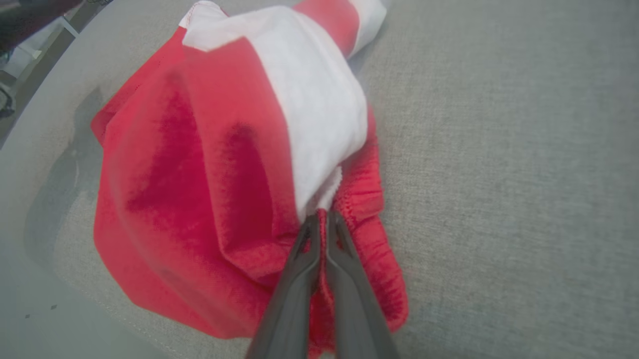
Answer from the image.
- What's the z-distance of pixel (x=499, y=72) from the camera?
(A) 196 mm
(B) 112 mm
- (B)
- which one closer to camera, pixel (x=517, y=283) or pixel (x=395, y=18)?
(A) pixel (x=517, y=283)
(B) pixel (x=395, y=18)
- (A)
- depth from camera for pixel (x=99, y=21)
(A) 205 mm
(B) 372 mm
- (B)
- Tell me how far into the scene pixel (x=398, y=207) sits, measured from the camera.
(A) 64 mm
(B) 109 mm
- (B)
- what is distance of pixel (x=518, y=273) to the camera
(A) 188 mm
(B) 88 mm
- (B)
